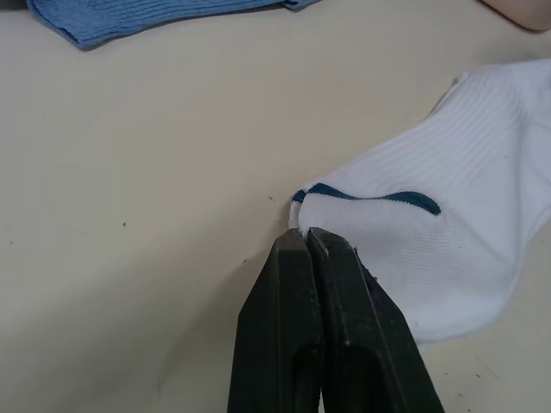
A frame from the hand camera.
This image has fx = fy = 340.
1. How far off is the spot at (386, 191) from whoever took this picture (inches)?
5.3
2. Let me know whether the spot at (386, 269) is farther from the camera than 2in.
yes
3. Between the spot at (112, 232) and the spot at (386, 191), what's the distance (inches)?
4.0
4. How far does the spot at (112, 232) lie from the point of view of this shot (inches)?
4.5
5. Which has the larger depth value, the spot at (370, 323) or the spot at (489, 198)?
spot at (489, 198)
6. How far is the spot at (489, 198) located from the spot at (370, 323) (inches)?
4.7
